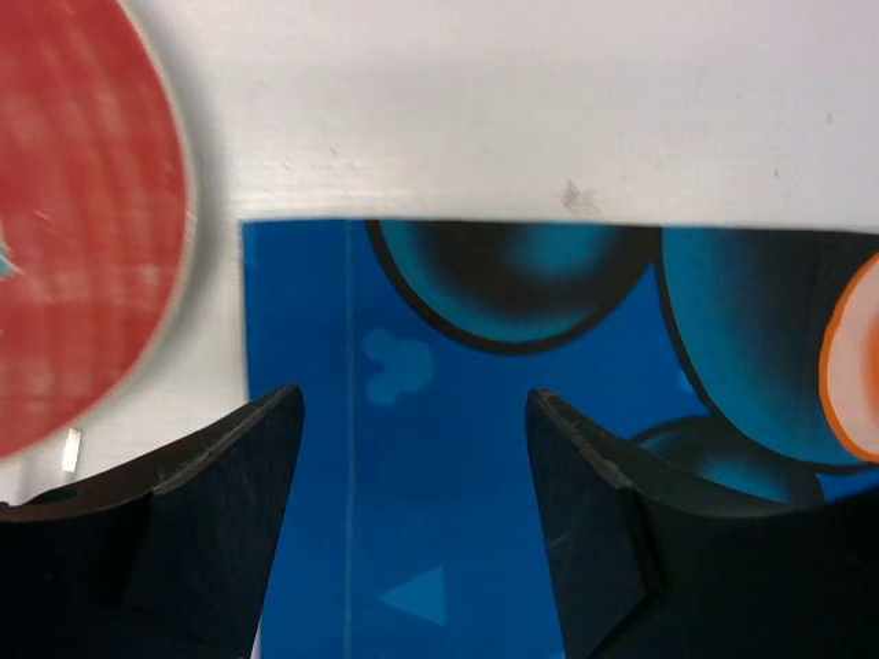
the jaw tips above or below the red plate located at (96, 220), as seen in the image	below
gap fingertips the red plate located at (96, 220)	15 centimeters
